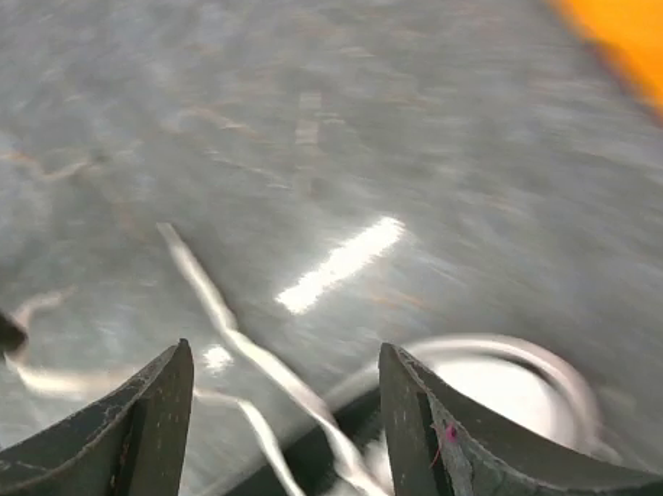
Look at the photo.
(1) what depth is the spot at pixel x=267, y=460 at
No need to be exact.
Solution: 12in
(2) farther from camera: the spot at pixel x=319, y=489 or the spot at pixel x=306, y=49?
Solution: the spot at pixel x=306, y=49
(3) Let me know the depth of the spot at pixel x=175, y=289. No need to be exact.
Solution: 14in
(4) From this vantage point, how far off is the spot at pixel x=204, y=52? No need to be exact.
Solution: 15in
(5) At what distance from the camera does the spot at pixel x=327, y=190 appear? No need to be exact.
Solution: 13in
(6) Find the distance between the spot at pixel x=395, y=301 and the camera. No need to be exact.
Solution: 13in
